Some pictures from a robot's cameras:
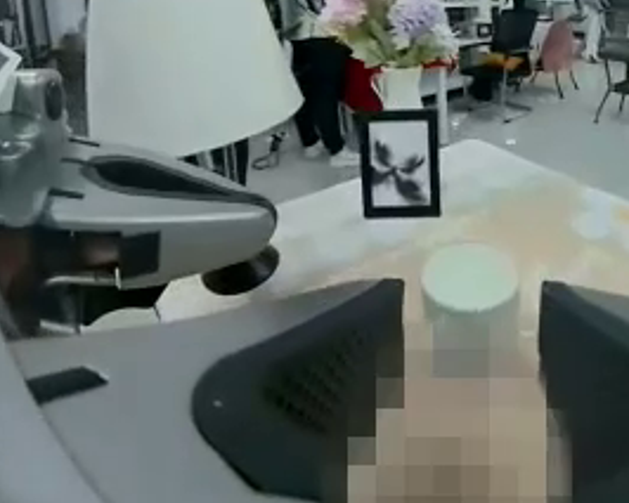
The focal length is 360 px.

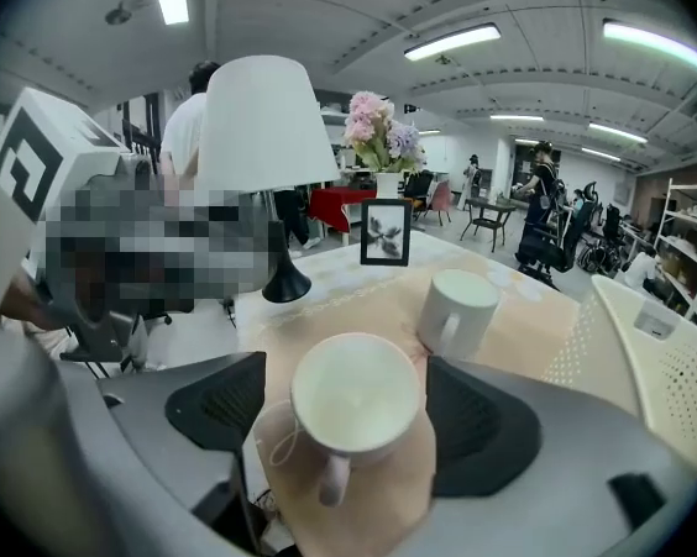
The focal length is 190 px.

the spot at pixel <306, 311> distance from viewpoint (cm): 30
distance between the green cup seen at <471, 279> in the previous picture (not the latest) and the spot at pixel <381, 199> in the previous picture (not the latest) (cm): 26
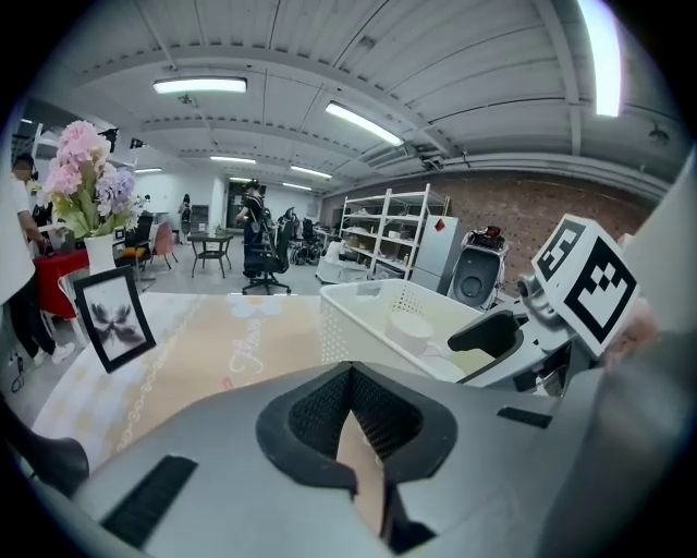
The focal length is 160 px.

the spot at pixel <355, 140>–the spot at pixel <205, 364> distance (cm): 387
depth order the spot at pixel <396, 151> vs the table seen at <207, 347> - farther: spot at pixel <396, 151>
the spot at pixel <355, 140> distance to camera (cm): 267
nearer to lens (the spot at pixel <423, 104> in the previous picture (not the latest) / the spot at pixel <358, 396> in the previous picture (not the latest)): spot at pixel <358, 396> in the previous picture (not the latest)
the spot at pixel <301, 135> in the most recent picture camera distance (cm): 259
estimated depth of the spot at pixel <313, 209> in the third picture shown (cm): 542
